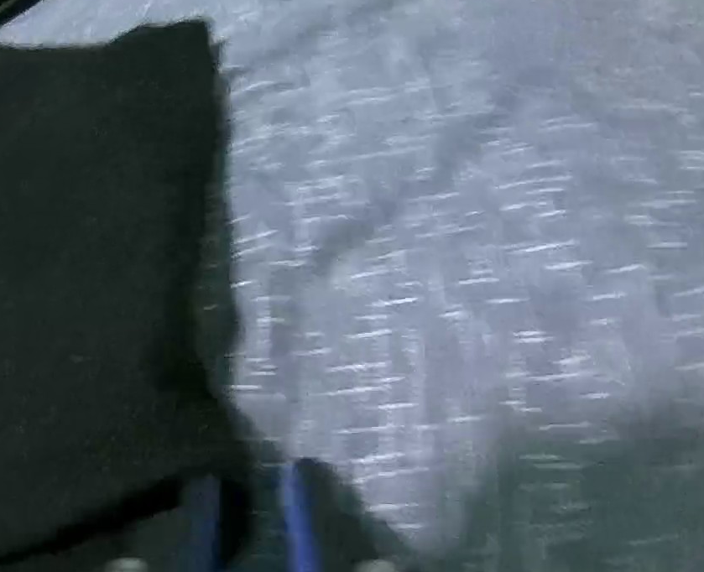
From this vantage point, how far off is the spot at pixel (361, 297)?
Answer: 14.2 centimetres
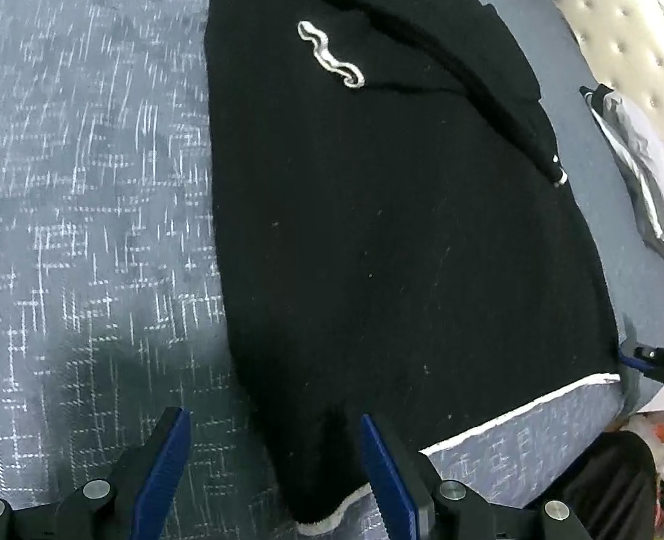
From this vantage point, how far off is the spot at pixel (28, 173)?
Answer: 12.6 centimetres
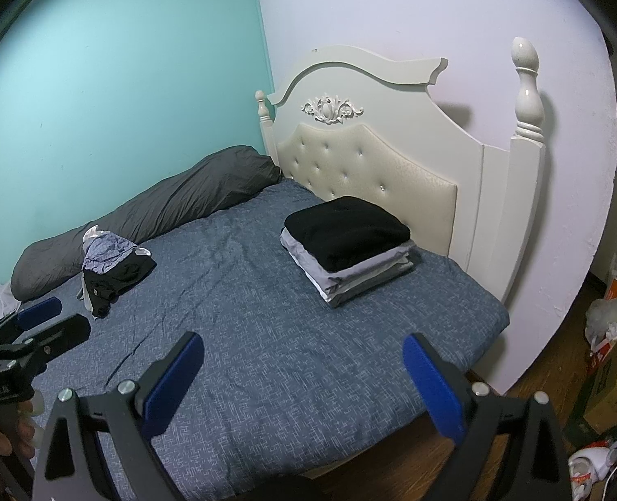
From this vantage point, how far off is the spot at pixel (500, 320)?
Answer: 42.9 centimetres
